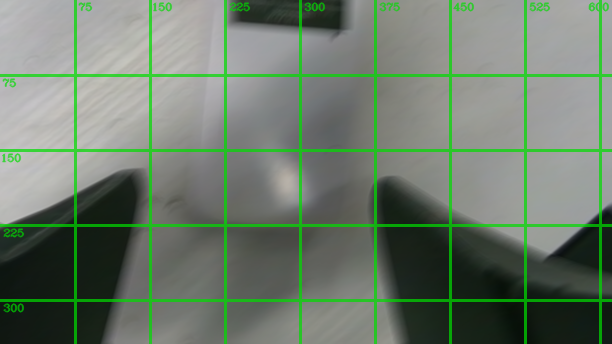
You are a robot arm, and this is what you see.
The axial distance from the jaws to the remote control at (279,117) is 17 mm.
